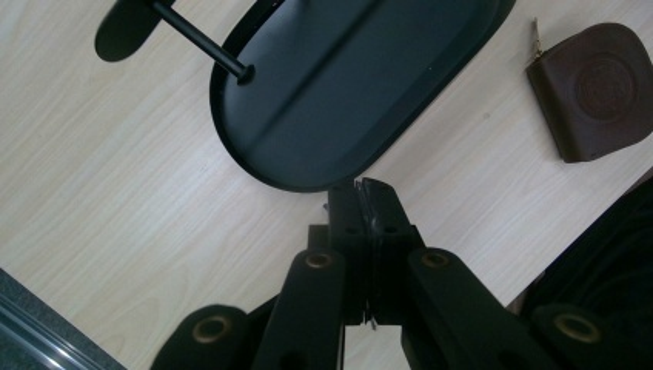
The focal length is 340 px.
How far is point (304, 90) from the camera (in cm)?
29.3
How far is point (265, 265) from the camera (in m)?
0.310
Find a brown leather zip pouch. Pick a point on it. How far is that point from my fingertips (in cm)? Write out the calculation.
Where the fingertips would meet: at (355, 207), depth ≈ 11.4 cm
Brown leather zip pouch: at (590, 74), depth ≈ 27.7 cm
Forward = object depth − fingertip depth = 27.7 − 11.4 = 16.3 cm
Right of the fingertips ≈ 21.1 cm
Down from the fingertips ≈ -10.0 cm
Total distance = √(forward² + right² + down²) = √(16.3² + 21.1² + (-10.0)²) = 28.5 cm
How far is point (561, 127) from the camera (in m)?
0.291
